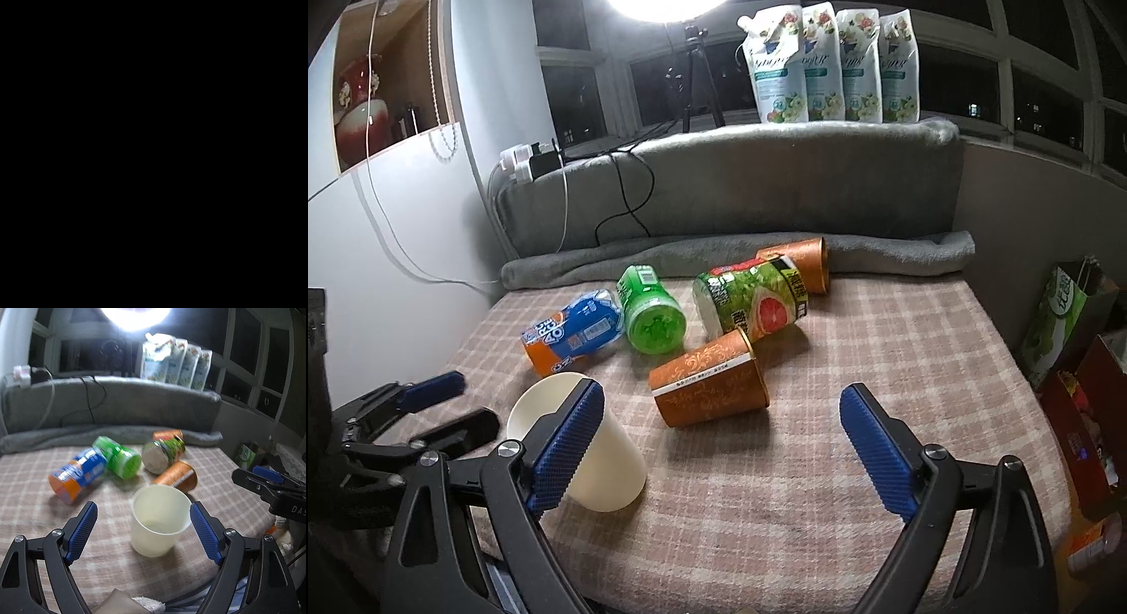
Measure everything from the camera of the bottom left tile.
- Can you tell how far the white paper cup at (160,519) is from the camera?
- I'd say 8.2 inches.
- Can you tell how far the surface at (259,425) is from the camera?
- I'd say 27.2 inches.
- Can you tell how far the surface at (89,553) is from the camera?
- I'd say 6.6 inches.
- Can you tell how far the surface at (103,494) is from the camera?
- I'd say 10.7 inches.
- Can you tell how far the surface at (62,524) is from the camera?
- I'd say 7.6 inches.
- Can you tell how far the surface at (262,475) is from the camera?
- I'd say 7.3 inches.
